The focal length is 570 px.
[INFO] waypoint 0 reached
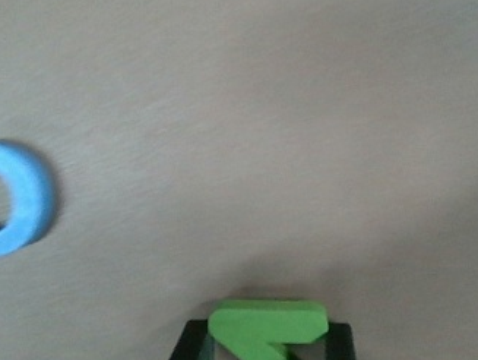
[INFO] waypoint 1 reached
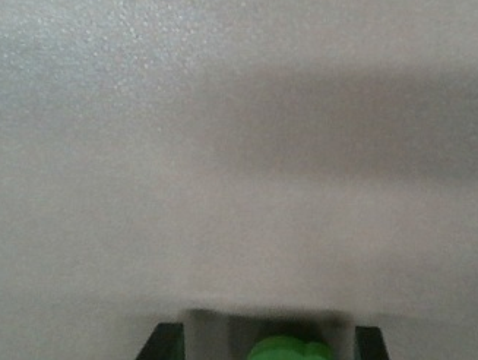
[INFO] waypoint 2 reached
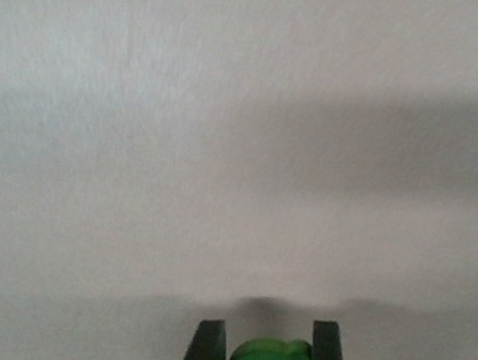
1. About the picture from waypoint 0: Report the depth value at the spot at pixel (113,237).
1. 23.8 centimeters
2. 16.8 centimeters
2.
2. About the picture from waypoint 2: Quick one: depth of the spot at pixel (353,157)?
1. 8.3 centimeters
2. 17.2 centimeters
2.
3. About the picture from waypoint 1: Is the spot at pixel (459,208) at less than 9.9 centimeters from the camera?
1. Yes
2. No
2.
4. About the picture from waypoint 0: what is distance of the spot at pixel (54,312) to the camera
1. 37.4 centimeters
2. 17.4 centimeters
2.
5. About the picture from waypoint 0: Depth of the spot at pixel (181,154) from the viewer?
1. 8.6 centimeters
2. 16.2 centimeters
2.
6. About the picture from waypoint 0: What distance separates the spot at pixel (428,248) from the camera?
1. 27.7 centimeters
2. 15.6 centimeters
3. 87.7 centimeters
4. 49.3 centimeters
2.
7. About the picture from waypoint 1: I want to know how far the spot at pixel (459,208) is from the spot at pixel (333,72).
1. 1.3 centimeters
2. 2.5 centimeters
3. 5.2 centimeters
3.
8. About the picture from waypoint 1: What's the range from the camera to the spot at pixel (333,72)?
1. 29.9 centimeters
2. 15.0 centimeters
2.
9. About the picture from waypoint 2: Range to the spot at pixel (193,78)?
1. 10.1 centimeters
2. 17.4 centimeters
2.
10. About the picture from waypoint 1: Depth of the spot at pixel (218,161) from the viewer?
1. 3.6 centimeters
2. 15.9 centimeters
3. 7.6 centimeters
2.
